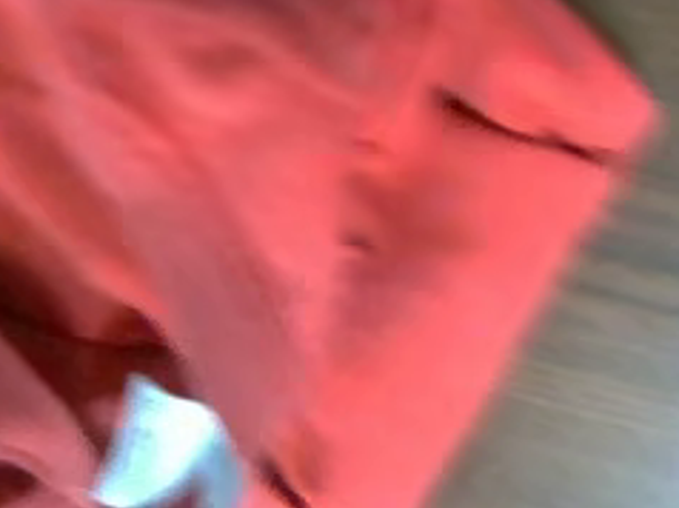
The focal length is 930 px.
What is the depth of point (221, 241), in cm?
19.3
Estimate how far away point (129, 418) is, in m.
0.200
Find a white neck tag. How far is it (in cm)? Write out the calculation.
Pixel: (169, 458)
Edge pixels: (115, 439), (239, 480)
Size in the image = sqrt((239 - 115)^2 + (480 - 439)^2) = 131 px
Actual size: about 2.9 cm
Distance from the camera = focal length * actual size / size in the image = 930 * 2.9 / 131 = 20.6 cm
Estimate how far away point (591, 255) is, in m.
0.218
